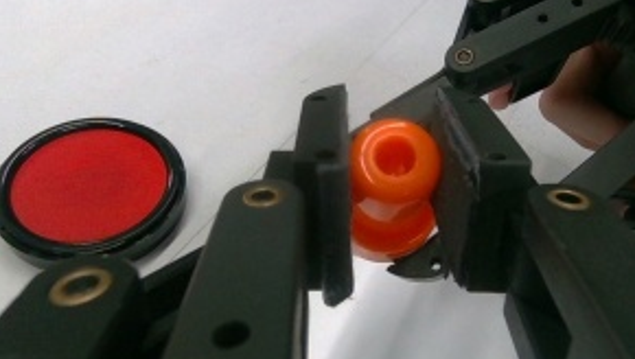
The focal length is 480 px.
Which has more distance from the camera: pixel (541, 283) or pixel (36, 47)?
pixel (36, 47)
The small orange bottle at pixel (393, 191) and pixel (182, 31): which one is nearer to the camera?
small orange bottle at pixel (393, 191)
What's the distance between the small orange bottle at pixel (393, 191) and pixel (489, 130)? Answer in cm. Digits only.
2.3
How far away does pixel (439, 294) sit from the point where this was shot? Answer in cm. Digits only.
19.7
What depth does the camera see pixel (627, 136) at? Answer in cm. Digits only.
10.8
